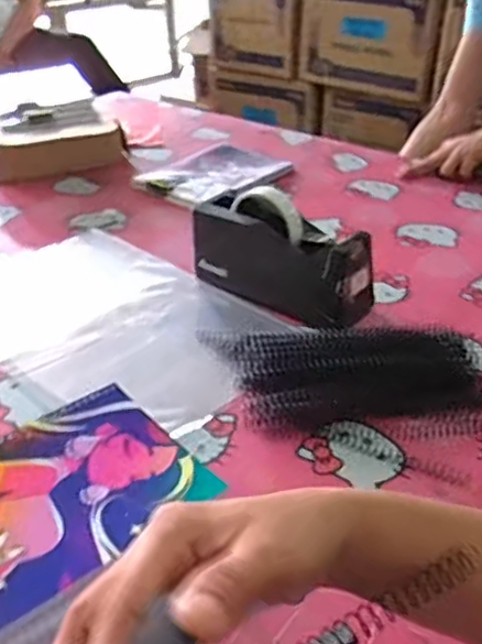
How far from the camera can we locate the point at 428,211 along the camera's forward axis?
0.969 meters

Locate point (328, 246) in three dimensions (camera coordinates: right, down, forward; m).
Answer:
(0.089, -0.077, 0.716)

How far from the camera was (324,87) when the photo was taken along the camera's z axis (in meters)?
2.090

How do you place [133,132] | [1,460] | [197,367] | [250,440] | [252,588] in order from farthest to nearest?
[133,132] → [197,367] → [250,440] → [1,460] → [252,588]

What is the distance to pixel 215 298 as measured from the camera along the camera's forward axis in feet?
2.595

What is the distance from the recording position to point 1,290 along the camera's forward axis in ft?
2.704

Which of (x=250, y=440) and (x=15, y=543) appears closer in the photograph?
(x=15, y=543)

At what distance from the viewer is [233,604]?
0.233 m

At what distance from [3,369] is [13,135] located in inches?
21.03

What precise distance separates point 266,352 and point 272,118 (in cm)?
179.0

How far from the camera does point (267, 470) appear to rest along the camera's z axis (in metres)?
0.573

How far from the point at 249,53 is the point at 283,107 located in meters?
0.195

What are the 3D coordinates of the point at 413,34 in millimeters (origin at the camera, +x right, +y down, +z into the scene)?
(437, -730, 1787)

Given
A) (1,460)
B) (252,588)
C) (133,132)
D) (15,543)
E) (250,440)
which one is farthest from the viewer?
(133,132)

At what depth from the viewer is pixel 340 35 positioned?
1982mm

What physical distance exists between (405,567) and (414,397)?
332 millimetres

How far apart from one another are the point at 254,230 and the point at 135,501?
36.2 cm

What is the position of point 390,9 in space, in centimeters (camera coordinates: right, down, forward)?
(39.4, -82.6, 185.9)

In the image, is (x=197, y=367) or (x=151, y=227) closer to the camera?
(x=197, y=367)

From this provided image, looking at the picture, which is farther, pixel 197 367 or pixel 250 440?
pixel 197 367

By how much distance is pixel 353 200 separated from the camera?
1046mm

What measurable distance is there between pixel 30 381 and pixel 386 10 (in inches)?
62.99

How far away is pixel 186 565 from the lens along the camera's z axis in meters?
0.268
